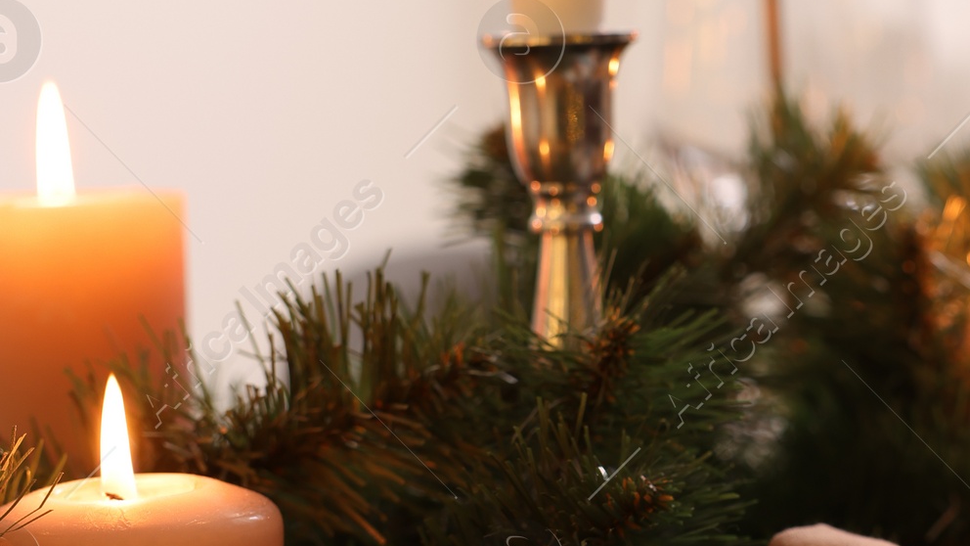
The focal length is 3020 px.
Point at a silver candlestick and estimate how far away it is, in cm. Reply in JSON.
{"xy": [561, 161], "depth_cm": 76.8}
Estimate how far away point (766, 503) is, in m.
0.859
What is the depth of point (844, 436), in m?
0.873
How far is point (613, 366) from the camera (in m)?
0.723
